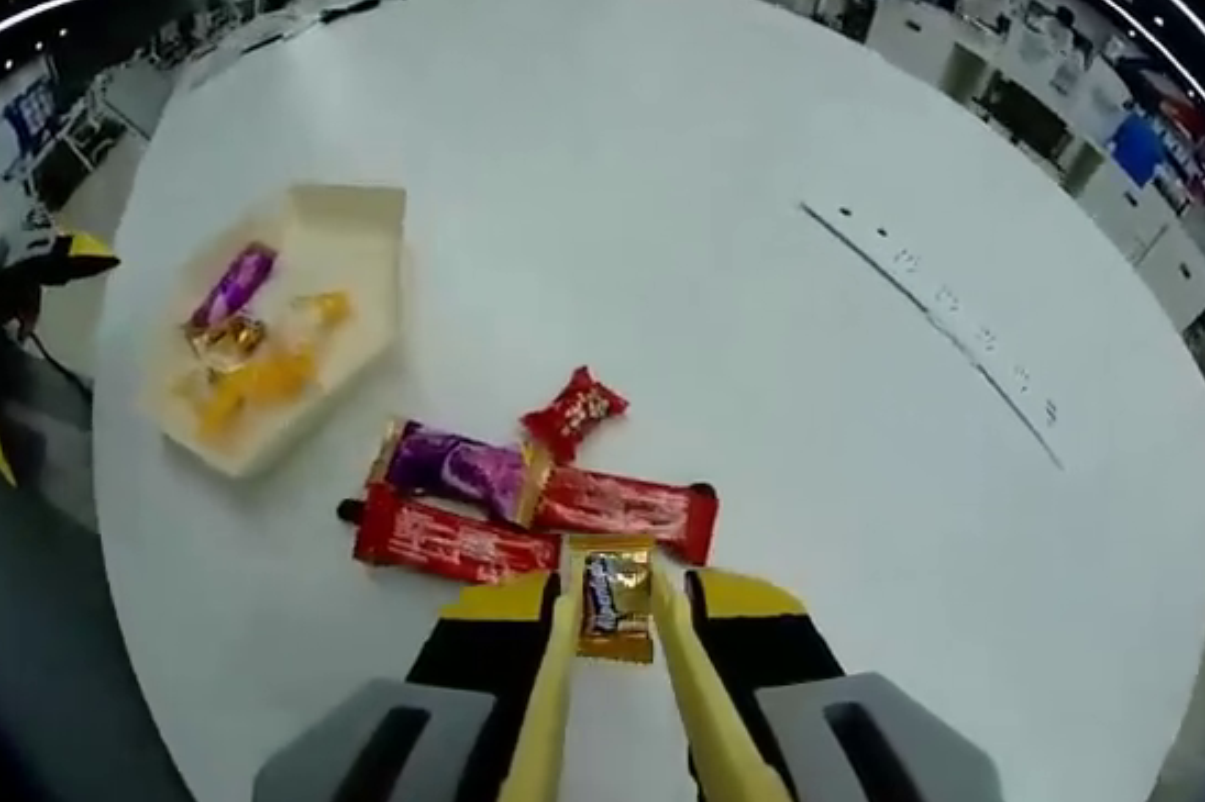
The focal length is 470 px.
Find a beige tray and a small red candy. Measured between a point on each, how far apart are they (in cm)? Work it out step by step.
Beige tray: at (335, 236), depth ≈ 27.0 cm
Small red candy: at (559, 425), depth ≈ 20.7 cm
Difference across the image ≈ 21.0 cm
Depth difference = 27.0 - 20.7 = 6.3 cm
Total distance = √(difference across the image² + depth difference²) = √(21.0² + 6.3²) = 21.9 cm
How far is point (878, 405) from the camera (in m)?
0.237
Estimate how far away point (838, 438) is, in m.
0.225
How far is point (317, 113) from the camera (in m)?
0.383
